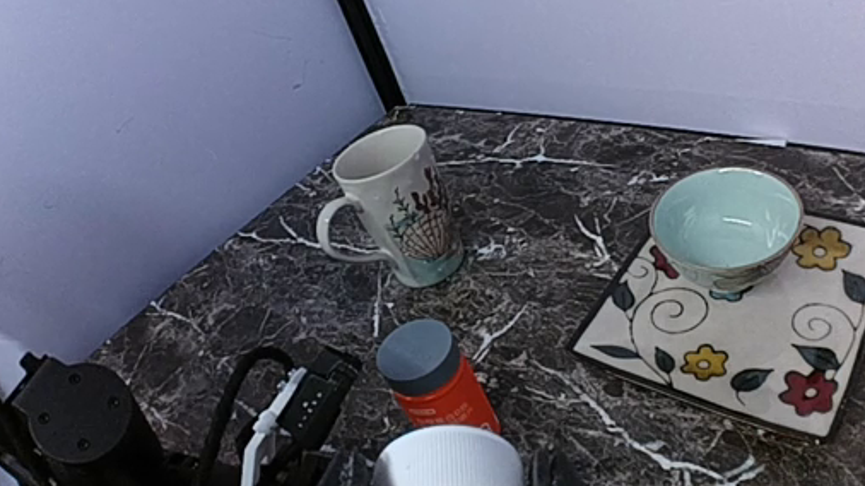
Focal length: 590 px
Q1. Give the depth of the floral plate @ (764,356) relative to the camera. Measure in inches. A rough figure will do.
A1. 14 in

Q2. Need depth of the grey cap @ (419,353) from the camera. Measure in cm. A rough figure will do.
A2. 35 cm

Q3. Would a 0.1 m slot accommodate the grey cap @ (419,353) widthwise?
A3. Yes

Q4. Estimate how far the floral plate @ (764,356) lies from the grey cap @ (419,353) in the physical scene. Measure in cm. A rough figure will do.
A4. 24 cm

